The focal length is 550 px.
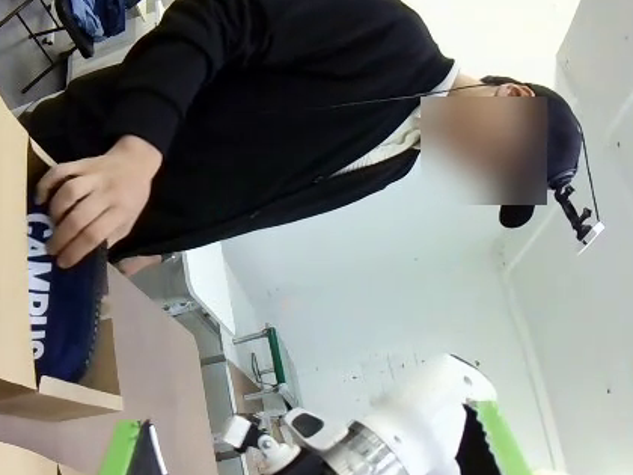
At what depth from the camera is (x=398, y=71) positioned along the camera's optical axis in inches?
29.78

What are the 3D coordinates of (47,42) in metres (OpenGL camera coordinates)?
(-1.340, 1.014, -2.427)

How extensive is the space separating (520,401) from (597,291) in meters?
1.000

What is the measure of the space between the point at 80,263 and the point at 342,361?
3107 mm

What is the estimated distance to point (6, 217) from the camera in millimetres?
382

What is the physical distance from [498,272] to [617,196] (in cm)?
150.6

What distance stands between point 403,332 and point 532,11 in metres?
2.155

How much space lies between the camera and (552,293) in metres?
3.104

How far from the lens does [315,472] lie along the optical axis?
1.414ft

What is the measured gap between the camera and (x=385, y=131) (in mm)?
797

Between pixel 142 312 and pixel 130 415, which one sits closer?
pixel 130 415

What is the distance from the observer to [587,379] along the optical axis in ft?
8.929

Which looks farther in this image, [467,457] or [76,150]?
[76,150]

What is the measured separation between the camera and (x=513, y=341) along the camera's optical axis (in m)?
3.430

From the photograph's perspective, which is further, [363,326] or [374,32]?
[363,326]

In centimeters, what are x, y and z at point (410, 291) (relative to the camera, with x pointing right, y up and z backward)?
(65.0, -36.7, -371.2)

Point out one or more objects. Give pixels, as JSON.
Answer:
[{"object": "navy pencil case", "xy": [59, 297]}]

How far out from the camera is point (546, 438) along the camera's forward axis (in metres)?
3.052
